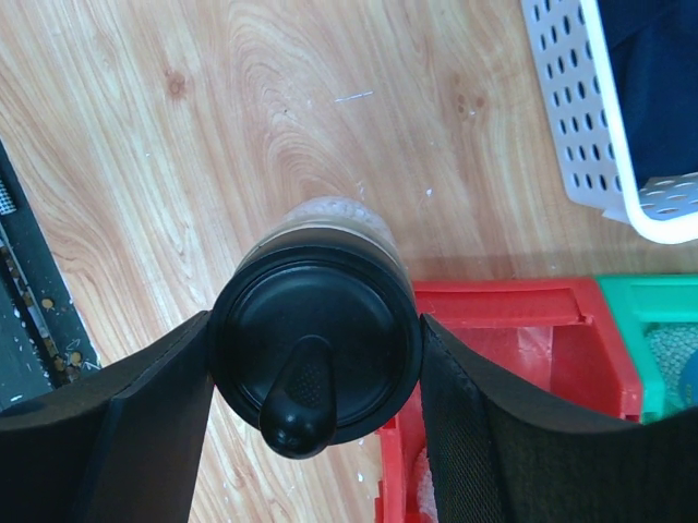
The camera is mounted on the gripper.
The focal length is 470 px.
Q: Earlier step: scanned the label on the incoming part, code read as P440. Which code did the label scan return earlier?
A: P440
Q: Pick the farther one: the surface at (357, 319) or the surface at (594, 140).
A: The surface at (594, 140).
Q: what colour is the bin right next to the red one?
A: Green
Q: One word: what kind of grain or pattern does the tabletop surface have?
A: Woodgrain
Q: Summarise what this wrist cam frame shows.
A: A gripper is holding a container with a dark round lid and a knob-like spout above a table with several bins and a basket around it.
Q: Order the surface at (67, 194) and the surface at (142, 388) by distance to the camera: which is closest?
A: The surface at (142, 388).
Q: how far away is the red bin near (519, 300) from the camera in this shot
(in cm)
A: About 25.4 cm.
